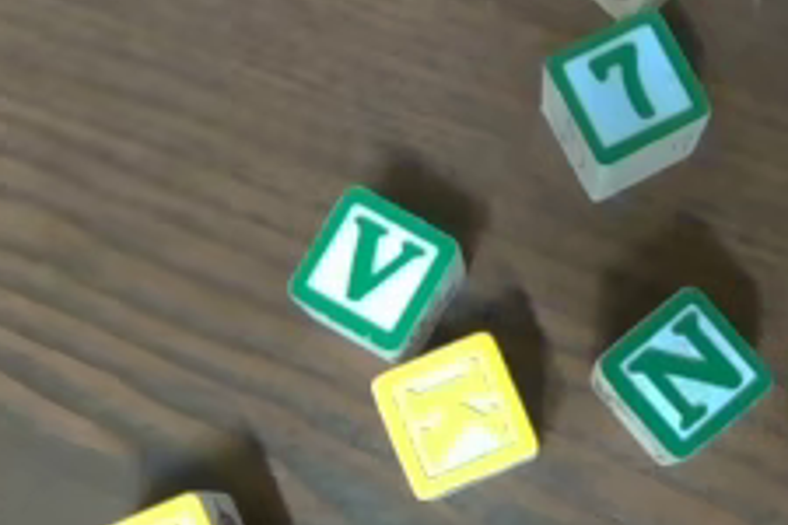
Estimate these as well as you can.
will need to grip the green picture cube at x=684, y=376, how wide is it
In m, please. Round it.
0.03 m
